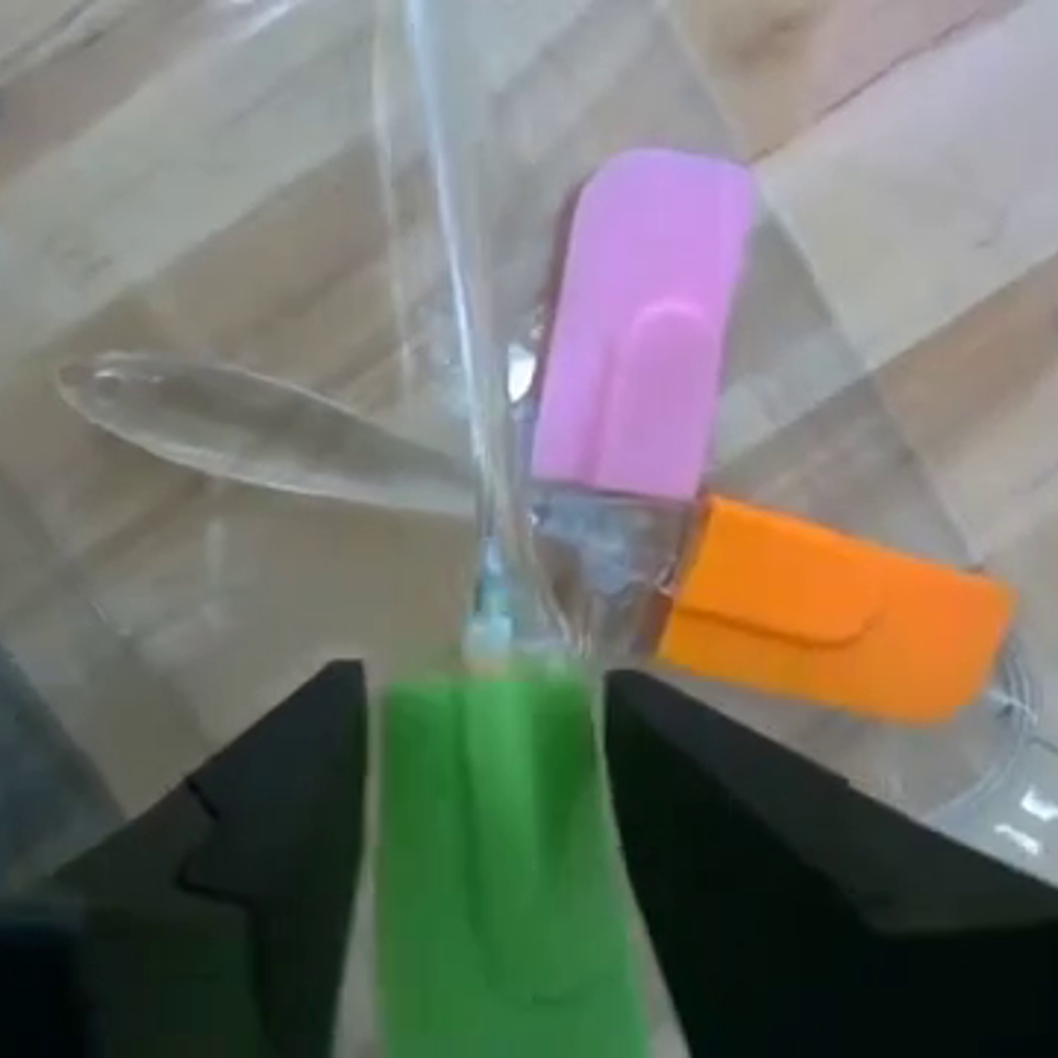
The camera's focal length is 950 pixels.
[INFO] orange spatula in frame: yes
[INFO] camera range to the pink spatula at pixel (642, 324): 17.1 cm
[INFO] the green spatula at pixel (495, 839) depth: 10.2 cm
